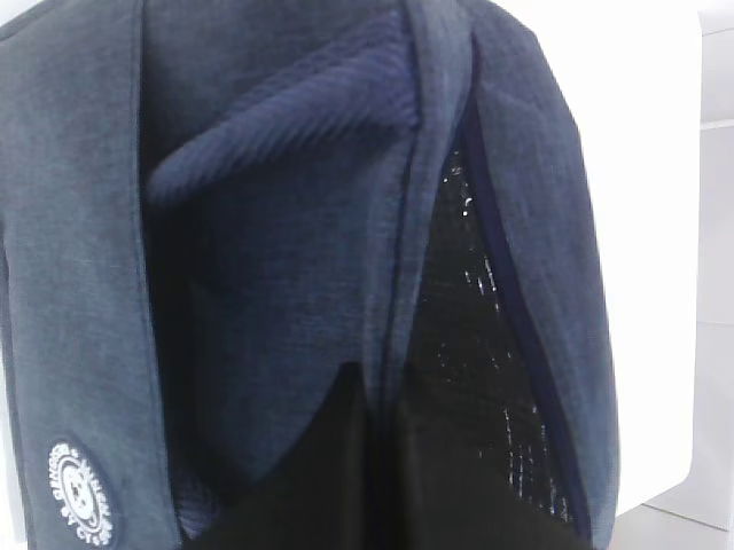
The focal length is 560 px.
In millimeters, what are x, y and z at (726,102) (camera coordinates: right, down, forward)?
(624, -268, 988)

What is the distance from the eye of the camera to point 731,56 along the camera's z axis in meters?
0.819

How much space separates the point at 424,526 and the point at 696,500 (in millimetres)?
1177

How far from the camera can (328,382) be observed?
11.5cm

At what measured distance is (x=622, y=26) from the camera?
1.787 feet

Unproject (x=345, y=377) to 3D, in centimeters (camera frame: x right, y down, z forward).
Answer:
(-0.4, 2.3, 10.7)

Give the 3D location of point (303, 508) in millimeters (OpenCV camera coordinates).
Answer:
(-8, 31, 69)

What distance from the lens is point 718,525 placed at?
3.220 feet

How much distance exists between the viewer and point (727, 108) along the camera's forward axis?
1015 mm

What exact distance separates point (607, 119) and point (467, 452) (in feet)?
1.691

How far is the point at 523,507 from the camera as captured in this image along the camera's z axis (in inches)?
2.74

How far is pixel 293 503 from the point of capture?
7.0 cm

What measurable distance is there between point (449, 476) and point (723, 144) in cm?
123.7

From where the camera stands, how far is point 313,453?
0.082m

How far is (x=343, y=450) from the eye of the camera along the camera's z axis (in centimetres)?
8.3

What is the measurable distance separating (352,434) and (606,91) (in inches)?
20.60
